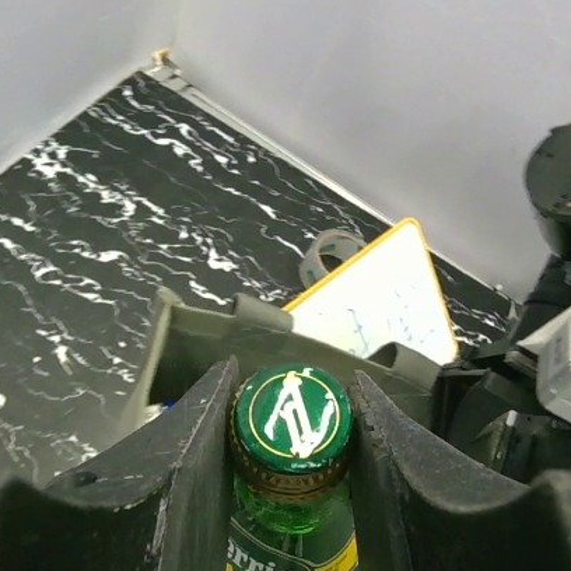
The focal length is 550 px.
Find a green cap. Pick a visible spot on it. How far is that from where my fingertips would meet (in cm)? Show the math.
Where the fingertips would meet: pixel (292, 377), depth ≈ 14.9 cm
Green cap: pixel (291, 414), depth ≈ 10.8 cm
Ahead = object depth − fingertip depth = 10.8 − 14.9 = -4.1 cm
Right of the fingertips ≈ 0.0 cm
Down from the fingertips ≈ 0.2 cm
Distance = √(ahead² + right² + down²) = √((-4.1)² + 0.0² + 0.2²) = 4.1 cm
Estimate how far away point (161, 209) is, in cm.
74.3
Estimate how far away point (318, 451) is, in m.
0.087
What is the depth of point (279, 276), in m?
0.752
